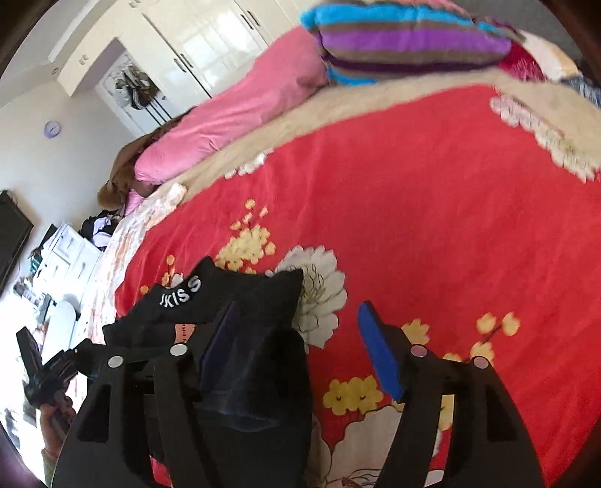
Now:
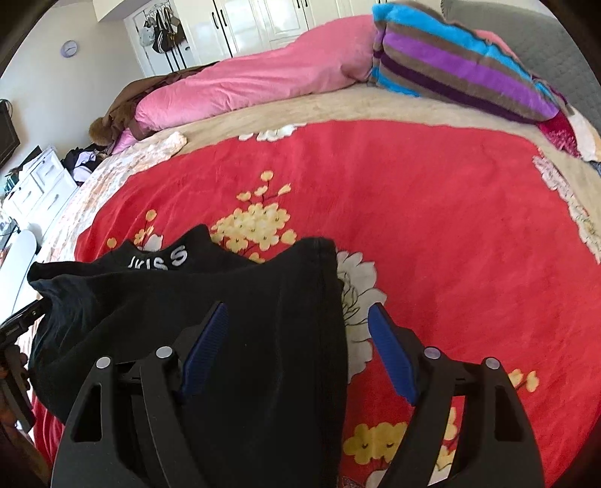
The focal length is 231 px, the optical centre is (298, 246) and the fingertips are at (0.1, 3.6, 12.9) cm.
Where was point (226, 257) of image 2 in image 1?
[227, 275]
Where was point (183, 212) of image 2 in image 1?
[194, 251]
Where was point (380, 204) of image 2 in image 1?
[337, 199]
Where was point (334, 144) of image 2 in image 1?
[297, 159]
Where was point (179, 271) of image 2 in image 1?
[197, 297]
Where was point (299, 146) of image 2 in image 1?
[270, 170]
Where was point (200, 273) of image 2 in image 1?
[211, 291]
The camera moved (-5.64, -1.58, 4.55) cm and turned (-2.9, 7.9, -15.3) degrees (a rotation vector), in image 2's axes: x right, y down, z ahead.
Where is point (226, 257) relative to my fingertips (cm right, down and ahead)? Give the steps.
Match in image 1: (227, 275)
Lens distortion: small
Without the rotation = (227, 275) rotated by (2.9, -7.9, 15.3) degrees = (187, 239)
Disparity in x = 187 - 226 = -39 px
Pixels from centre = 187 - 298 = -111 px
Depth = (focal length * move right - pixels from centre * move ahead) / disparity = (231 * (-5.64) - (-111) * 4.55) / (-39) = (-1302.84 - (-505.05)) / (-39) = -797.79 / (-39) = 20.5 cm
Right of the camera: about -6.6 cm
Down from the camera: about 1.0 cm
From the fingertips = (right, down, depth) - fingertips = (-6.6, 1.0, 20.5) - (0.1, 3.6, 12.9) = (-6.7, -2.6, 7.6) cm
Would closing now pinch that exact spot? no
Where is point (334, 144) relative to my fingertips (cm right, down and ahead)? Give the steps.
Match in image 1: (297, 159)
Lens distortion: small
Without the rotation = (297, 159) rotated by (2.9, -7.9, 15.3) degrees = (290, 144)
Disparity in x = 290 - 334 = -44 px
Pixels from centre = 290 - 298 = -8 px
Depth = (focal length * move right - pixels from centre * move ahead) / disparity = (231 * (-5.64) - (-8) * 4.55) / (-44) = (-1302.84 - (-36.4)) / (-44) = -1266.44 / (-44) = 28.8 cm
Right of the camera: about 4.8 cm
Down from the camera: about -13.9 cm
From the fingertips = (right, down, depth) - fingertips = (4.8, -13.9, 28.8) - (0.1, 3.6, 12.9) = (4.7, -17.5, 15.9) cm
Would closing now pinch that exact spot? no
